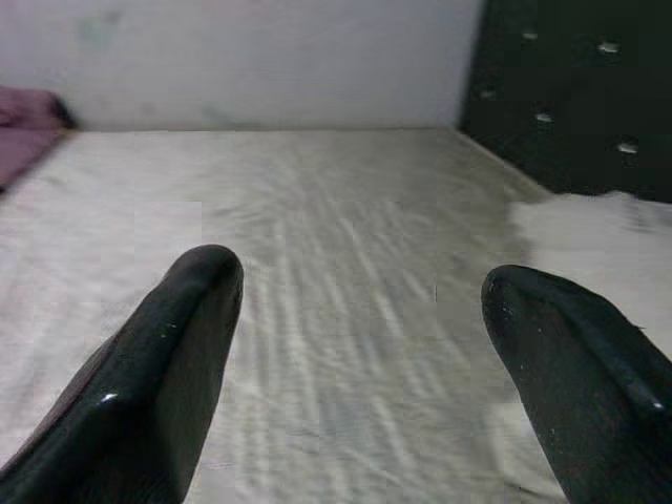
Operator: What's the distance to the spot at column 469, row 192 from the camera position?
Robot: 105.4 centimetres
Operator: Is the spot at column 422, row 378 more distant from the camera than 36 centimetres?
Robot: yes
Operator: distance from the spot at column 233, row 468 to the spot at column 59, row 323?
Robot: 34.8 centimetres
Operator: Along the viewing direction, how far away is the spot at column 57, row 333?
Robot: 58.5 centimetres
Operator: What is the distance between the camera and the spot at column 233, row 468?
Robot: 43.9 centimetres
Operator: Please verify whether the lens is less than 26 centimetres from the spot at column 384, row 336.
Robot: no
